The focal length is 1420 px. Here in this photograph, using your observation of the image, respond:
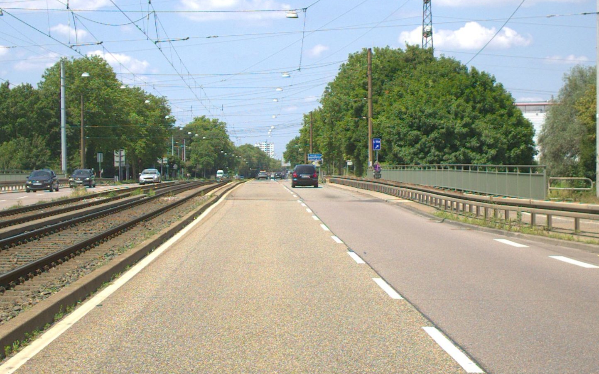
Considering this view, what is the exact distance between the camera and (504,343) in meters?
12.2

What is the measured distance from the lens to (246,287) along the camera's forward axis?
56.8 ft

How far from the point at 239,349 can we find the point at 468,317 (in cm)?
349

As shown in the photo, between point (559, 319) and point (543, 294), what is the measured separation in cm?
274

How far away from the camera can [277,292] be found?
54.8 feet

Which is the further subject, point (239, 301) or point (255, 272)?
point (255, 272)

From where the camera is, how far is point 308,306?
15.1 m

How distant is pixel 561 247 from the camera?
27.2 metres

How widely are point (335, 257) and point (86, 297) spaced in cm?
829

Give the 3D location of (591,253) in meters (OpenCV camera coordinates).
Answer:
(5.28, 1.18, 25.89)

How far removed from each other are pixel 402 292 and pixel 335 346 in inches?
208

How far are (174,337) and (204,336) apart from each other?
10.4 inches

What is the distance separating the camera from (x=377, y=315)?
46.9 feet

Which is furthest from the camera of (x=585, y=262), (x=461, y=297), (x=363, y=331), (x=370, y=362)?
(x=585, y=262)

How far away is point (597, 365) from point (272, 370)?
8.26ft

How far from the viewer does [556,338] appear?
1253cm

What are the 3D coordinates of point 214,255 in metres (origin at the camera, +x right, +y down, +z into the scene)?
(-1.40, 1.12, 23.40)

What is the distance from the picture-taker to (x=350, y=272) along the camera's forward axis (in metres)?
19.8

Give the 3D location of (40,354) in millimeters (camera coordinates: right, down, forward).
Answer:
(-2013, 1294, 11006)

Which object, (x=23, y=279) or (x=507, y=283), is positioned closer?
(x=23, y=279)

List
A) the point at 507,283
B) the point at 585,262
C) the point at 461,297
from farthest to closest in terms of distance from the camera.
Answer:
the point at 585,262, the point at 507,283, the point at 461,297

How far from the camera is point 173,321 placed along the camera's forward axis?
44.2 ft

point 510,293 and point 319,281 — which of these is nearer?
point 510,293
